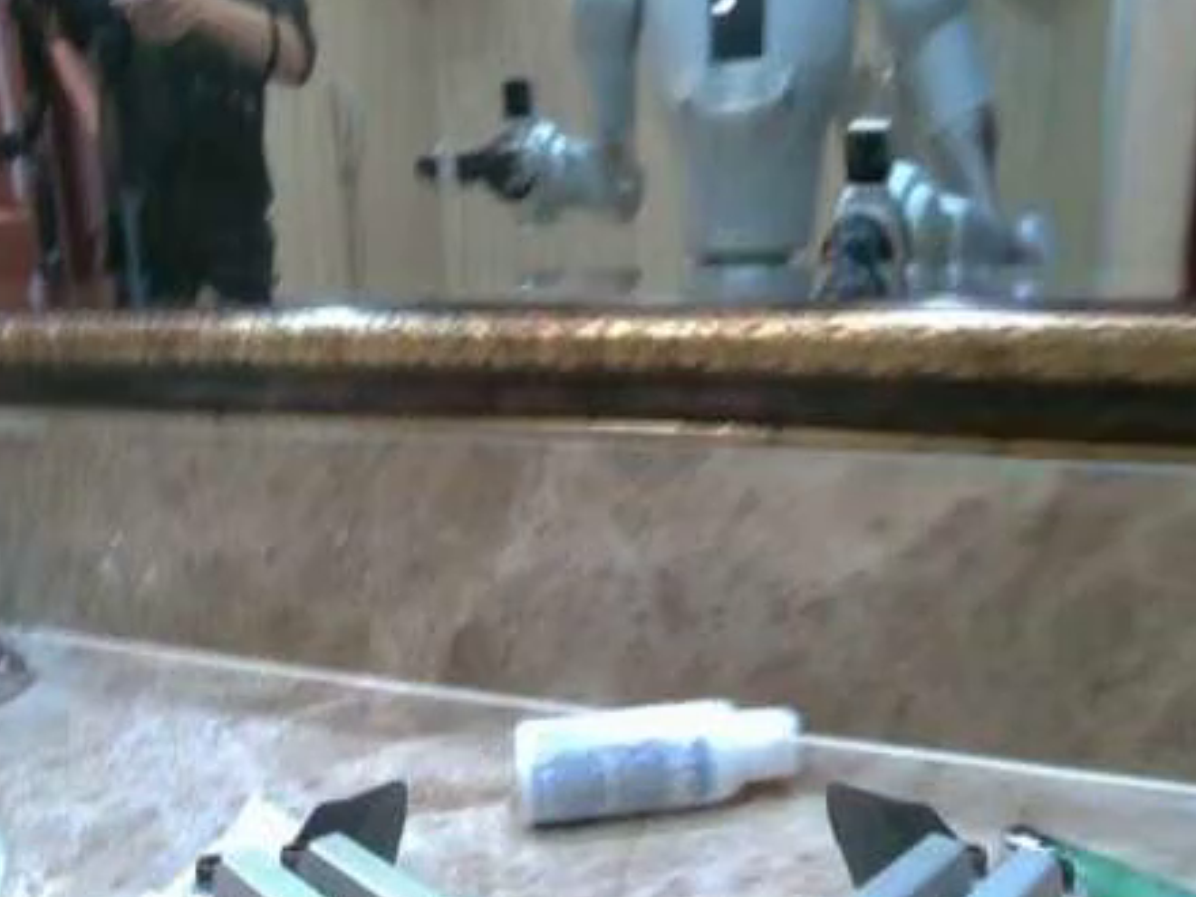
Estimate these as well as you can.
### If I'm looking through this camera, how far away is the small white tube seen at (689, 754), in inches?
16.8 inches

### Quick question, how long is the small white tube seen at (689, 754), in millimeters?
138 millimeters

